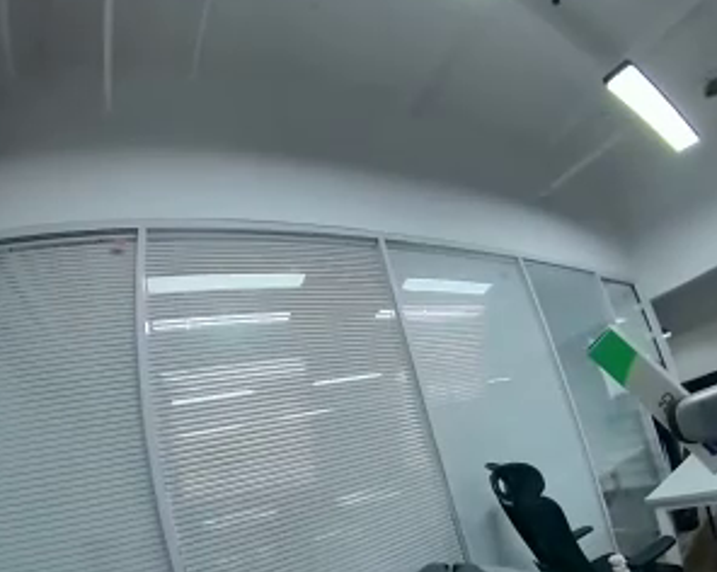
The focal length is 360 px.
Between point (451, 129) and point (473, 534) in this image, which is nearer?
point (473, 534)

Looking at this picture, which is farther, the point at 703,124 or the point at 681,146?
the point at 703,124

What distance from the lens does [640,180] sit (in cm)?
321.8

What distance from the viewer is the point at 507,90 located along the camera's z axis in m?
2.524

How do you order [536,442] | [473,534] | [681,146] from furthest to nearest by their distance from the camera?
[681,146]
[536,442]
[473,534]

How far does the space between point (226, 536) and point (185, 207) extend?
129.5 cm

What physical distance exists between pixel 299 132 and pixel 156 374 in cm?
144.8

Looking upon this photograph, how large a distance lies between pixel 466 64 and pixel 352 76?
73.8cm

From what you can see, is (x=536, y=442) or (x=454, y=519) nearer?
(x=454, y=519)

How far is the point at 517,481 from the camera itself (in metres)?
1.126

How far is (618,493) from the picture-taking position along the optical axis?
1689 mm

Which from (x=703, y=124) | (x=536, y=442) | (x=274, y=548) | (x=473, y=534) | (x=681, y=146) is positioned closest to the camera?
(x=274, y=548)

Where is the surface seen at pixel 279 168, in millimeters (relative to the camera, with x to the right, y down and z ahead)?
(-392, -582, 1894)

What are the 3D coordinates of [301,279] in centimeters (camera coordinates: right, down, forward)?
(-24.3, -2.9, 162.9)

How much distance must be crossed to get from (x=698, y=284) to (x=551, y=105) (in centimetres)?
237.3

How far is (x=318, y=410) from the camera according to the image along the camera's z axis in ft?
4.450

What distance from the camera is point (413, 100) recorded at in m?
2.563

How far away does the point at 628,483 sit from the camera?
1763mm

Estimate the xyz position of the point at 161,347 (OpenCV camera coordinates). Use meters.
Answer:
(-0.708, 0.188, 1.281)

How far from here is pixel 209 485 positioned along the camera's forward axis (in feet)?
3.584

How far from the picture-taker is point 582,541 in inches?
55.61

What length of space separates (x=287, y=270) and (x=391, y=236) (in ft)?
1.919

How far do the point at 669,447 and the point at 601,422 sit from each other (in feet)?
3.644
